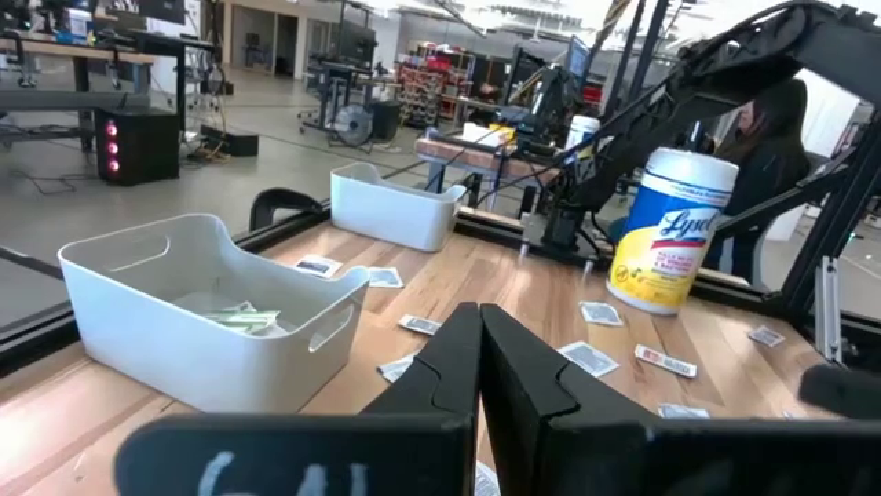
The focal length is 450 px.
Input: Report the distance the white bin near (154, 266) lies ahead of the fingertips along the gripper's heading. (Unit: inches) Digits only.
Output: 10.3
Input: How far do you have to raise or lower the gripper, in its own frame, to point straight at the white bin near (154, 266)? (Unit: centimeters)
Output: down: 8.7
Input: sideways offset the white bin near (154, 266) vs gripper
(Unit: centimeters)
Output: left: 26.3
